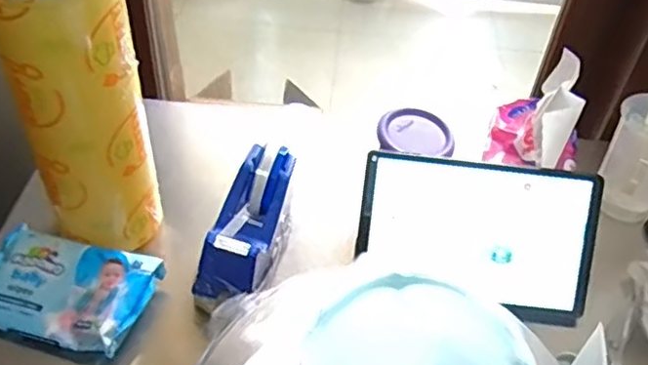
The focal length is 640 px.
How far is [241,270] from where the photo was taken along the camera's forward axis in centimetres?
60.4

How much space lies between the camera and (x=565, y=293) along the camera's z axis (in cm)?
65.8

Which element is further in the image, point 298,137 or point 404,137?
point 298,137

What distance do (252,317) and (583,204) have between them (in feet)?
1.161

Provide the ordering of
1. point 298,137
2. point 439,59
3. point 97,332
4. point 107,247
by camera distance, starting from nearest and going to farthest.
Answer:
point 97,332
point 107,247
point 298,137
point 439,59

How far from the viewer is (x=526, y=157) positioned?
69.9cm

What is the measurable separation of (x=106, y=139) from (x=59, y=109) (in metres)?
0.050

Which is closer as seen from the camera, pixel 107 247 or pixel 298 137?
pixel 107 247

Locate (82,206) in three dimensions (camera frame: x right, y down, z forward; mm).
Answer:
(-236, 23, 642)

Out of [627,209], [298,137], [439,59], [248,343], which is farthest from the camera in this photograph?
[439,59]

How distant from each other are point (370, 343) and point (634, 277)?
44.7 centimetres

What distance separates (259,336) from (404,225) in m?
0.219

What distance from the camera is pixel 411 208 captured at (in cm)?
65.0

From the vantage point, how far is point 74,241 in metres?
0.668

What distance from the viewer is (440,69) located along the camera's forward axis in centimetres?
234.3

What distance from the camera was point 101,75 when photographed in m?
0.540

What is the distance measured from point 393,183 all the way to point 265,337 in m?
0.222

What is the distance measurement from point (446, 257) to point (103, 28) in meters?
0.392

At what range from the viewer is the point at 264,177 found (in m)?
0.647

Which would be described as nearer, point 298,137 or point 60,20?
point 60,20

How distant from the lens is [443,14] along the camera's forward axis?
2.505 m

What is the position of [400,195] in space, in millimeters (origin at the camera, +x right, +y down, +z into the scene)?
(78, 13, 647)

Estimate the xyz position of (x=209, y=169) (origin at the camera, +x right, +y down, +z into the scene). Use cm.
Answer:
(-15.3, -1.8, 87.0)
